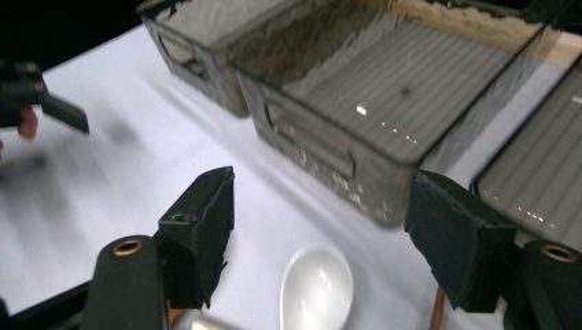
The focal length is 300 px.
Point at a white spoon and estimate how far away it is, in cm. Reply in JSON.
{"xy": [317, 279], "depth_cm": 17.6}
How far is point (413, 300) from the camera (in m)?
0.176
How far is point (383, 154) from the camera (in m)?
0.151
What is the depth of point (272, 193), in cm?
23.8
